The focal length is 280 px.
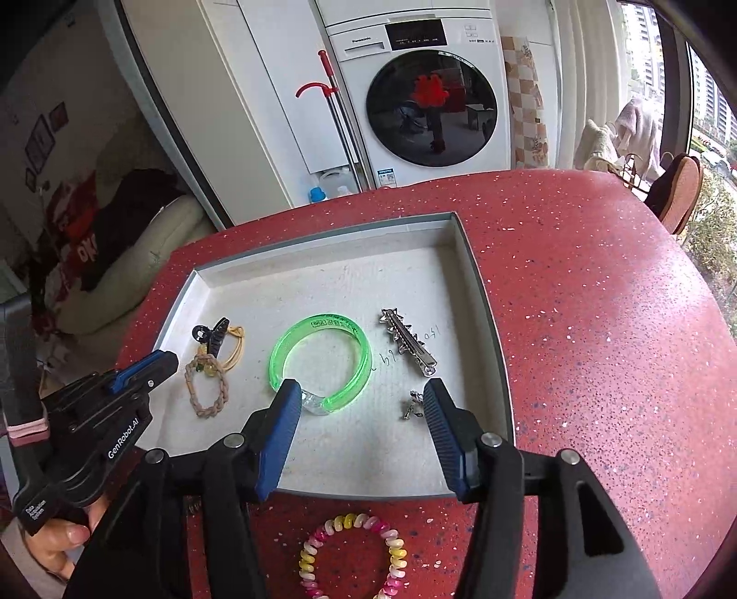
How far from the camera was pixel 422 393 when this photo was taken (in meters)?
0.172

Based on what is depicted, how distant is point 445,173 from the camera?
40.75 inches

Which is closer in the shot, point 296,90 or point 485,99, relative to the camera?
point 485,99

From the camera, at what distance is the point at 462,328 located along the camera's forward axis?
19.2cm

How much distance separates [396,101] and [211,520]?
44.71 inches

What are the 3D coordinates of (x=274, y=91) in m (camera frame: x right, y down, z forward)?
(-0.334, -0.862, 0.805)

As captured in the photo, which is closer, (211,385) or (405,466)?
(405,466)

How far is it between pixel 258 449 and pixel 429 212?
28.8 cm

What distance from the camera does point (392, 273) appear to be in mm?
245

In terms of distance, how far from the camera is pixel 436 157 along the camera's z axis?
3.225ft

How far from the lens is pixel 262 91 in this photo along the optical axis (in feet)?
2.347

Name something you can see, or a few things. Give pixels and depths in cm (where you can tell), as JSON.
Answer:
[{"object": "red speckled counter", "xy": [599, 299], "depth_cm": 17.2}, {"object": "shallow grey tray", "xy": [479, 296], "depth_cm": 17.6}, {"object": "silver hair clip", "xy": [408, 343], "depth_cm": 19.0}, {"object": "small silver charm", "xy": [412, 405], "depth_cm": 16.6}, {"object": "green bangle", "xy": [323, 364]}, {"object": "coiled pink-and-yellow hair tie", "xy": [355, 553]}]

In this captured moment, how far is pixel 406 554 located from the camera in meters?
0.116

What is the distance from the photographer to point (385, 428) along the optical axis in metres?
0.165

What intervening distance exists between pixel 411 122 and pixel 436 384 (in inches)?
42.69

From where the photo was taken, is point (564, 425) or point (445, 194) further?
point (445, 194)

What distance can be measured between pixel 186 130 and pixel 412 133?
819 mm

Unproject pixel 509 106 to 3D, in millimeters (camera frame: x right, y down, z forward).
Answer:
(600, -840, 791)
